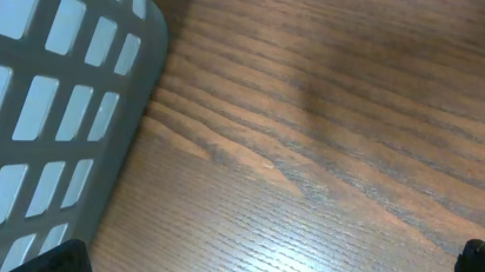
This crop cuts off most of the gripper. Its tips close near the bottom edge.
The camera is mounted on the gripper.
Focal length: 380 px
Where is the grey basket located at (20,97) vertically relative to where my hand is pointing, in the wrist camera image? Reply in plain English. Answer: You need 2.5 centimetres up.
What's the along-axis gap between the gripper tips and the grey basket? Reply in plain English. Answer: The grey basket: 4.9 centimetres.
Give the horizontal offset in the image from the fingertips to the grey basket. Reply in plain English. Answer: Probably 8.3 centimetres to the left.
